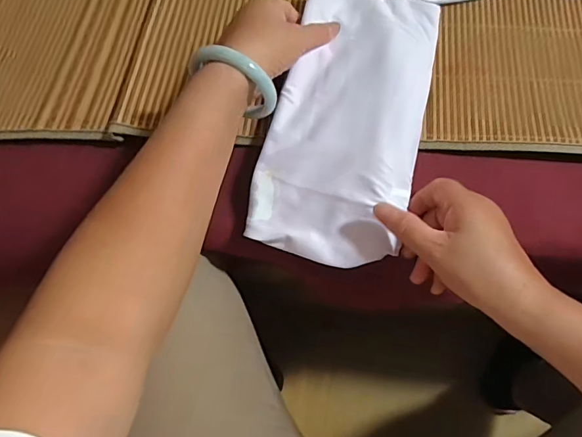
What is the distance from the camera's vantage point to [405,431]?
0.73m

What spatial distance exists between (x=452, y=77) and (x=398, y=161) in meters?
0.12

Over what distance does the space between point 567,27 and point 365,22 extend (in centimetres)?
22.3

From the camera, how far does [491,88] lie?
0.39 meters

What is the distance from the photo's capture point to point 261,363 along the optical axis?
0.46 m

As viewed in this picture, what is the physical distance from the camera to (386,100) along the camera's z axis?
1.229ft

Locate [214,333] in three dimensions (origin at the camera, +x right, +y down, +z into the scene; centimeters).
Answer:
(-6.6, 10.6, 44.3)

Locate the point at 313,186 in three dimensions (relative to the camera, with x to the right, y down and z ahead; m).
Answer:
(0.022, -0.028, 0.372)

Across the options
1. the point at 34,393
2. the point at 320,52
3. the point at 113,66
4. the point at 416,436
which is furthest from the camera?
the point at 416,436

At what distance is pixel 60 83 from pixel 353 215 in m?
0.32

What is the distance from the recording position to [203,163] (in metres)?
0.34

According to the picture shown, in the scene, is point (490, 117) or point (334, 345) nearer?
point (490, 117)

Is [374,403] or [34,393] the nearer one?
[34,393]

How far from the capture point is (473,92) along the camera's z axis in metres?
0.39

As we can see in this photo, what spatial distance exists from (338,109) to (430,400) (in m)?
0.56

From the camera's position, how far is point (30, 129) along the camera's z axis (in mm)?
452

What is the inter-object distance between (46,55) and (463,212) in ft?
1.45

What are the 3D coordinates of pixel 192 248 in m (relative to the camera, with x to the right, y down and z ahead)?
(-0.070, 0.021, 0.351)

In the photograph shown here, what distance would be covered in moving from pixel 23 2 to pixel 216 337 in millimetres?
419

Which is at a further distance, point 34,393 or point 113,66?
point 113,66

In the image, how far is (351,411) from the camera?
759mm

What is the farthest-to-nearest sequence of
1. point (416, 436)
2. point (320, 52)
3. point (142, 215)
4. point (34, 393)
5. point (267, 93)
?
point (416, 436) > point (320, 52) > point (267, 93) > point (142, 215) > point (34, 393)

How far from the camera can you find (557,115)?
1.198 feet
